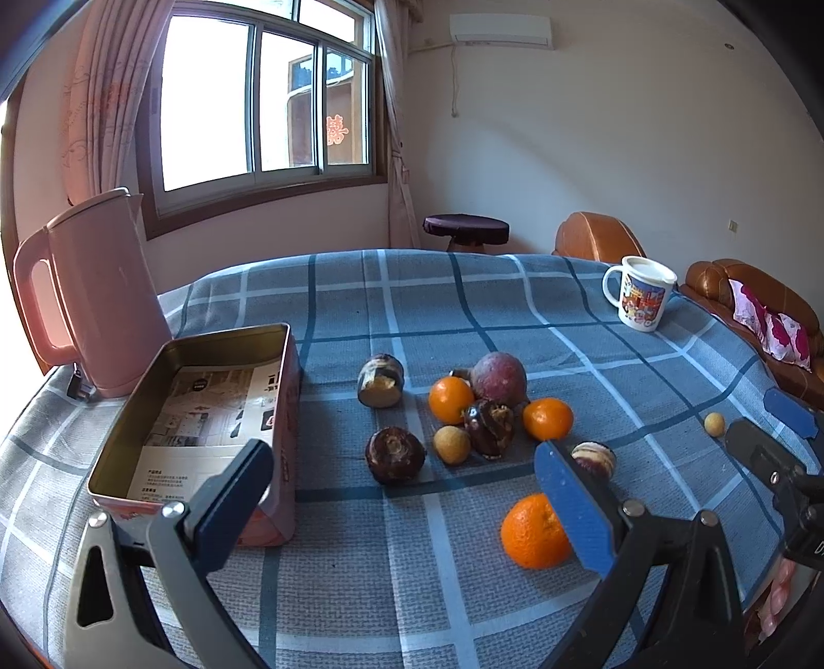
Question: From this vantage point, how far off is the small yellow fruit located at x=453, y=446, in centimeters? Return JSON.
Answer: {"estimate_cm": 20.6}

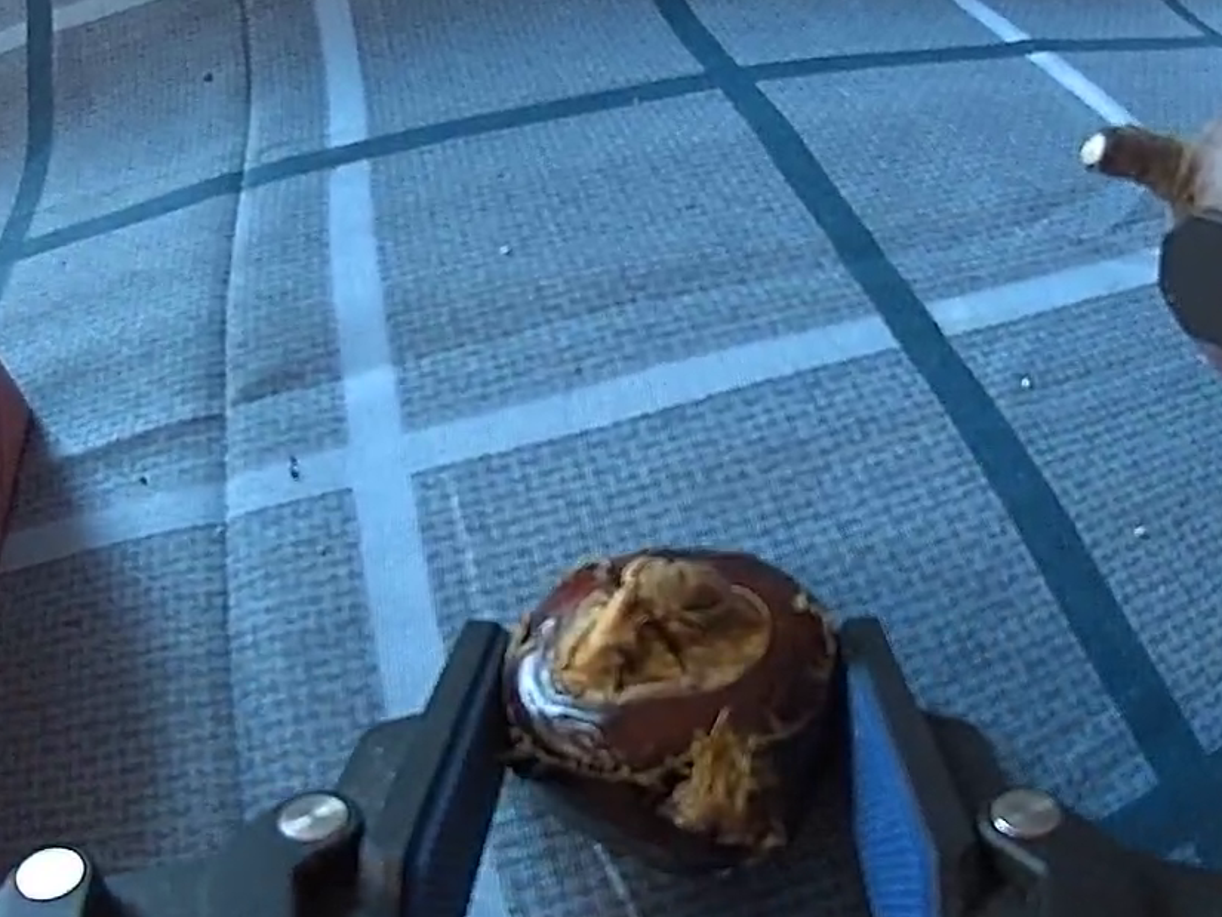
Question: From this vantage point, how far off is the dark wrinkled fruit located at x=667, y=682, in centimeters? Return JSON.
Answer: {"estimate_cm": 9.9}

